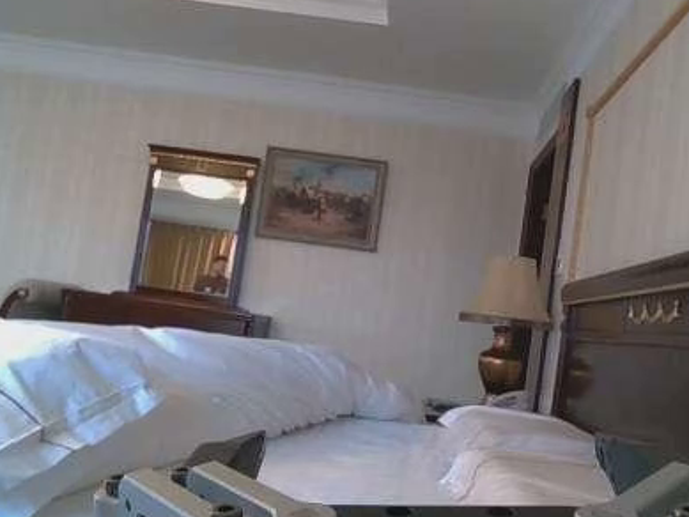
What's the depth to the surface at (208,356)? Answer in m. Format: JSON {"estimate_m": 1.68}
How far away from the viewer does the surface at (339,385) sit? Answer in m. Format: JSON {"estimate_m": 2.10}
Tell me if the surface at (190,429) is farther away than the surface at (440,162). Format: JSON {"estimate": false}
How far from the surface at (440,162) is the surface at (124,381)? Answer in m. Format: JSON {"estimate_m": 3.50}
